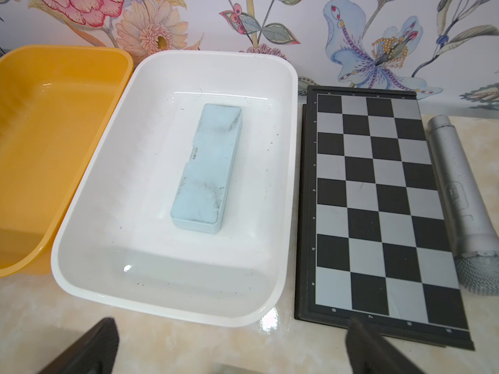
1. Which side of the image centre is crowded by the chessboard at pixel (374, 258), right or left?
Right
2. Moving sideways, through which edge could the silver microphone at pixel (484, 260) leave the frame after the shorter trip: right or left?
Right
